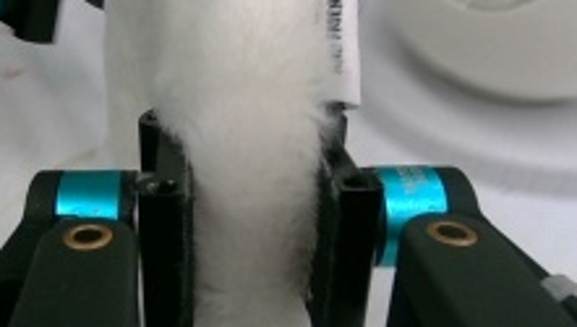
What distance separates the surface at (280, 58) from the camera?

0.099 meters

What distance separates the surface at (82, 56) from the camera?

0.317 meters

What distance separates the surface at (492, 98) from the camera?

0.254 meters

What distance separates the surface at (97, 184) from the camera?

0.088 meters

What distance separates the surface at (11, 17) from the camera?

0.201 meters

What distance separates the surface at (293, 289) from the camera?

0.105 meters

